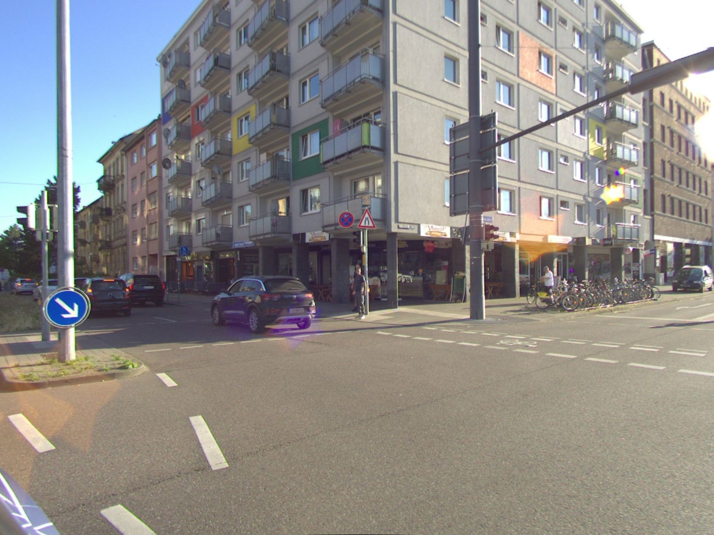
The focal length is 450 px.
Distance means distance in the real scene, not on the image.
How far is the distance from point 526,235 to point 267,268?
49.6 ft

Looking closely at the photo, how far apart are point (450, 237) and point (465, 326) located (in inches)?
291

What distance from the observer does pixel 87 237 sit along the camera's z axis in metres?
71.4

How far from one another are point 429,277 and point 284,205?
10053 millimetres

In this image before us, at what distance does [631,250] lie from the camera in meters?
33.6

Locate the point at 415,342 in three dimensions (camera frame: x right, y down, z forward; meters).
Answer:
(1.37, 1.72, 10.48)

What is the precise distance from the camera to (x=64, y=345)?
34.0 feet

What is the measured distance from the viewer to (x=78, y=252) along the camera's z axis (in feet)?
253

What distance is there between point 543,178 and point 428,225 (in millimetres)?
10720

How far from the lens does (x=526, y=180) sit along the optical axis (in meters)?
24.7

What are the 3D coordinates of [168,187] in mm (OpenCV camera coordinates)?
(-16840, -6890, 39790)

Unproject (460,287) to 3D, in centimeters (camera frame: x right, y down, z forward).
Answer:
(501, 96, 2155)

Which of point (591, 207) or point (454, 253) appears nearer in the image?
point (454, 253)

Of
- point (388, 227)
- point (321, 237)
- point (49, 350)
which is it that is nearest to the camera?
point (49, 350)

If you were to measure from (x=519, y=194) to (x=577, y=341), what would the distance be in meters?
15.6

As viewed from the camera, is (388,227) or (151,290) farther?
(151,290)

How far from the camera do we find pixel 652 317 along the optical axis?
16.3 meters

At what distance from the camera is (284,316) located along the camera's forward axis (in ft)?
37.8

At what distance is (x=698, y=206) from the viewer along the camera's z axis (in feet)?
157

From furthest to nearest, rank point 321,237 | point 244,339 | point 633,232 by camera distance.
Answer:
point 633,232, point 321,237, point 244,339

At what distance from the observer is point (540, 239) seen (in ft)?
84.5

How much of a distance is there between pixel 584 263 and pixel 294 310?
2504 centimetres
